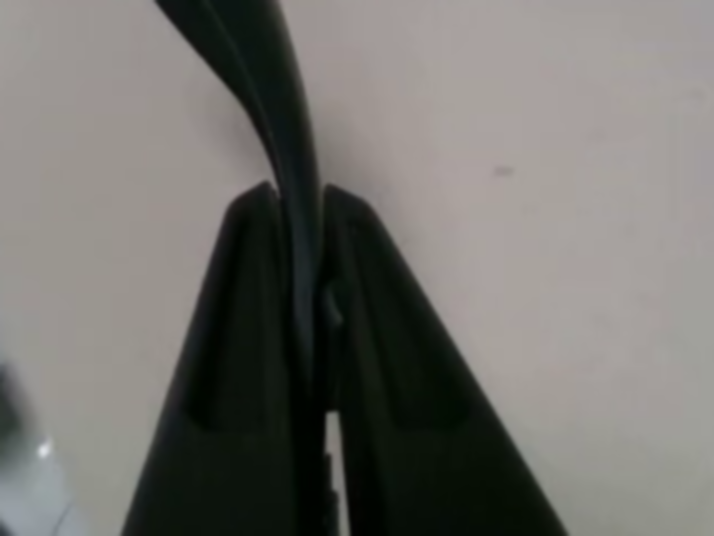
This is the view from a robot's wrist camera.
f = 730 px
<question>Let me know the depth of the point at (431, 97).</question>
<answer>Around 218 mm.</answer>
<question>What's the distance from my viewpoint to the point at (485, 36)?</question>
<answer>It's roughly 227 mm from the lens.</answer>
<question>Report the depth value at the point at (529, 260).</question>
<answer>Roughly 210 mm from the viewpoint.</answer>
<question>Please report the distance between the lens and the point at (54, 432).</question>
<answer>174 mm.</answer>
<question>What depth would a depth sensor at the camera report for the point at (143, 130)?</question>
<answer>199 mm.</answer>
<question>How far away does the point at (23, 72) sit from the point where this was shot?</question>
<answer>It's roughly 197 mm from the lens.</answer>
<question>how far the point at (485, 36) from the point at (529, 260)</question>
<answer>I'd say 71 mm.</answer>
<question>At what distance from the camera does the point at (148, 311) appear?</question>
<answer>Estimated at 186 mm.</answer>
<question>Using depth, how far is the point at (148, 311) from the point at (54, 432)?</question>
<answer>Roughly 38 mm.</answer>
